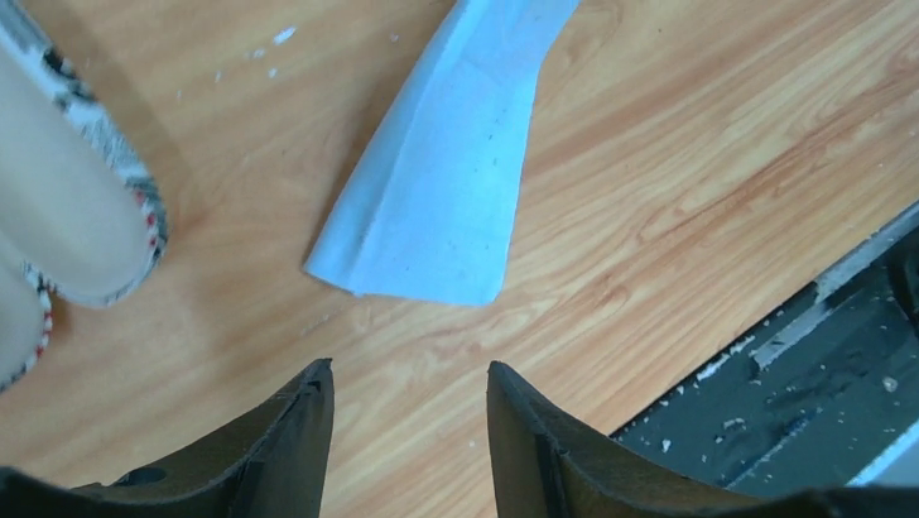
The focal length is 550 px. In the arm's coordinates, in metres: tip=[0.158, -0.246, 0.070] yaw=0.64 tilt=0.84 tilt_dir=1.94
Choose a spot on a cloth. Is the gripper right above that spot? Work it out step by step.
Cloth: at (443, 190)
Spot straight below the gripper: (360, 339)
Offset right in the image ~ 0.032 m
Offset up in the image ~ 0.058 m
Image right, in the arm's axes = (cos(yaw), sin(yaw)) = (cos(0.64), sin(0.64)) = (0.802, 0.597)
Image up, in the arm's axes = (-sin(yaw), cos(yaw)) = (-0.597, 0.802)
Move = offset right * image right + offset up * image up = 0.032 * (0.802, 0.597) + 0.058 * (-0.597, 0.802) = (-0.009, 0.066) m
New position = tip + move = (0.158, -0.246) + (-0.009, 0.066) = (0.149, -0.180) m
Distance to move = sqrt((-0.009)**2 + 0.066**2) = 0.067 m
Lined up (within 0.02 m)? 0.067 >= 0.02, so no
